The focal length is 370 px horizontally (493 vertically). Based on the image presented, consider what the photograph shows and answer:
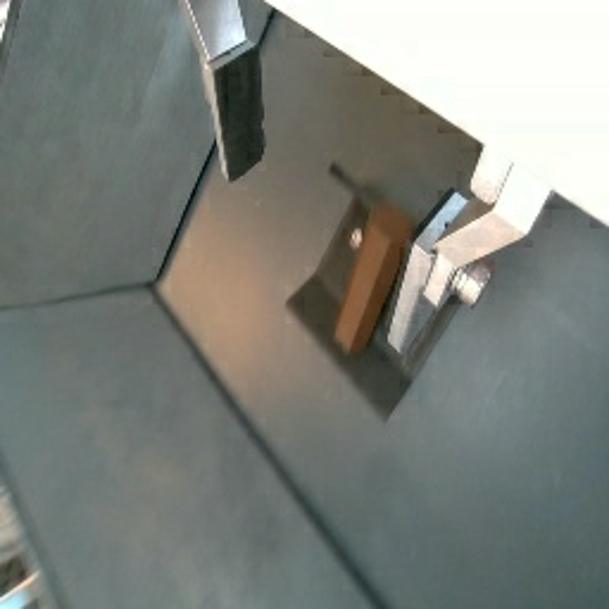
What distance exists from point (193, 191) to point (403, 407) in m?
0.298

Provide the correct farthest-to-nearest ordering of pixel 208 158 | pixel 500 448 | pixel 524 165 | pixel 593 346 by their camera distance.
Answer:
1. pixel 208 158
2. pixel 500 448
3. pixel 593 346
4. pixel 524 165

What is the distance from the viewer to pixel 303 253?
1.244 ft

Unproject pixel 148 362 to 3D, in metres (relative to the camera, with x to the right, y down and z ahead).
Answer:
(-0.172, 0.051, 0.428)

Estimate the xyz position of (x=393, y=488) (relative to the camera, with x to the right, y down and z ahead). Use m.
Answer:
(0.088, 0.128, 0.341)

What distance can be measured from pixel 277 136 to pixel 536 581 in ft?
1.238

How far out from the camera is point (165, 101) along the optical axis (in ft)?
1.302

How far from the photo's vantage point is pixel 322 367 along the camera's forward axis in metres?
0.372

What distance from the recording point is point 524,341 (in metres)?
0.293

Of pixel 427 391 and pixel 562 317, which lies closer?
pixel 562 317

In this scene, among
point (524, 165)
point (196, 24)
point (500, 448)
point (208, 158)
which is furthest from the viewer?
point (208, 158)

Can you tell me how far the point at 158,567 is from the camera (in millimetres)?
342

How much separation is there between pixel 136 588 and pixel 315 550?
16.5cm

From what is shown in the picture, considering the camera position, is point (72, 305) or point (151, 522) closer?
point (151, 522)

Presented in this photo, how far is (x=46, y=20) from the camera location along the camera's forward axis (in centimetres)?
35.7

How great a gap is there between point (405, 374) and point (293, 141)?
20.6 centimetres

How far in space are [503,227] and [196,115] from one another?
0.380m

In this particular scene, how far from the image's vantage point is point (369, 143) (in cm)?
34.6

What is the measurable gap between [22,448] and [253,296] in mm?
265

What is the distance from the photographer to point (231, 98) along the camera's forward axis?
144 millimetres

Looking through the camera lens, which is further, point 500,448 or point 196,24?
point 500,448

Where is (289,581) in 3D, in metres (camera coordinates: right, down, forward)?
(-0.008, 0.194, 0.344)

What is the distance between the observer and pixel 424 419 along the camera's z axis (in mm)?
328
